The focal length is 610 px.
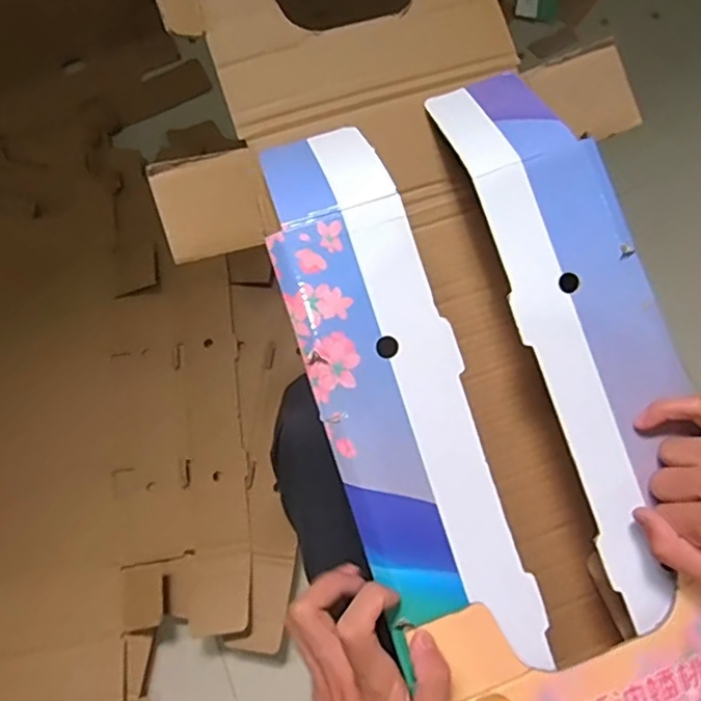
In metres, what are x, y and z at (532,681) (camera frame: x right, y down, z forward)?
(0.116, 0.208, 0.398)

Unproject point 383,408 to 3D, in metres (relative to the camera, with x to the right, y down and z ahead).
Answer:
(0.022, 0.036, 0.393)

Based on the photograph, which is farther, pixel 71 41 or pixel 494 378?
pixel 71 41

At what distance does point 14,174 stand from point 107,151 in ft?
0.546

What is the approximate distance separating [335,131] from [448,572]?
328 mm

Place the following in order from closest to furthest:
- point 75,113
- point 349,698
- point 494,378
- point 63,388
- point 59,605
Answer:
point 349,698
point 494,378
point 59,605
point 63,388
point 75,113

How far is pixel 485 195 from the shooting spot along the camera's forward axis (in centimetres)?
40.9

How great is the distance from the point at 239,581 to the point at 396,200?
0.649 m

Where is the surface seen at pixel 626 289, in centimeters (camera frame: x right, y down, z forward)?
(19.3, -4.3, 40.9)

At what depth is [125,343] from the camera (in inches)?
38.85

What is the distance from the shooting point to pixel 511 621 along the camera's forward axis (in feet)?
1.313

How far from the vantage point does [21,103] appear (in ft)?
3.722

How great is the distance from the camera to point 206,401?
93.8cm

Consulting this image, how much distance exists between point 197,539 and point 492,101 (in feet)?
2.334

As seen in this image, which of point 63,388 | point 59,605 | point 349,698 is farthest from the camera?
point 63,388

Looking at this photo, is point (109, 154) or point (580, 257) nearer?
point (580, 257)

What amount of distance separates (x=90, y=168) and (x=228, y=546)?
2.200ft

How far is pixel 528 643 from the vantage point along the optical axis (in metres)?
0.400

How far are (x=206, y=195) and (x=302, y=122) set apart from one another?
0.099 metres

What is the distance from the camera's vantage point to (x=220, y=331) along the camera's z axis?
3.141 ft

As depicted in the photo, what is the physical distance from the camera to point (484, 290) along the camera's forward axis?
485 mm

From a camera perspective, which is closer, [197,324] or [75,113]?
[197,324]

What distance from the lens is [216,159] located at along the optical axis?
1.519 feet
